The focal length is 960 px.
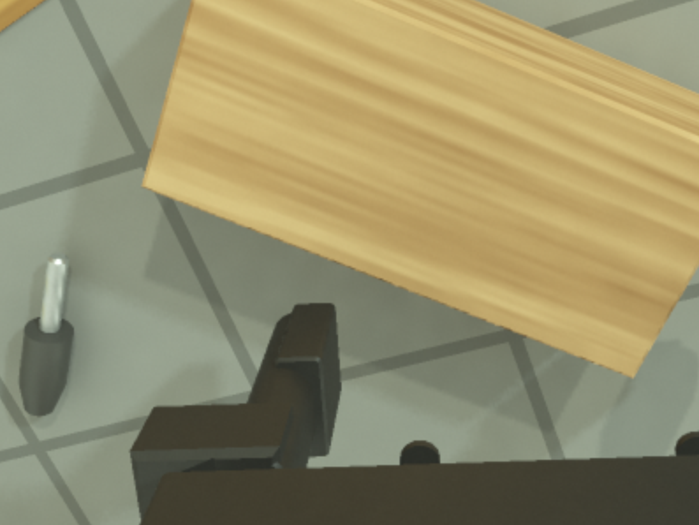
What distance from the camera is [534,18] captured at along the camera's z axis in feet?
0.532

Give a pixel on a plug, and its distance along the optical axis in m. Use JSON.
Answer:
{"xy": [46, 344], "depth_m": 0.204}

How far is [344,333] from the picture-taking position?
0.200m

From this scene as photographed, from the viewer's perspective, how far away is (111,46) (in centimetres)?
18.1

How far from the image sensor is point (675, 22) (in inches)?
6.19

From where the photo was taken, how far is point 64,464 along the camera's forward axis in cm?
23.1

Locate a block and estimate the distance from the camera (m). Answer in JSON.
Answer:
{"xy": [441, 143], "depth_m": 0.147}
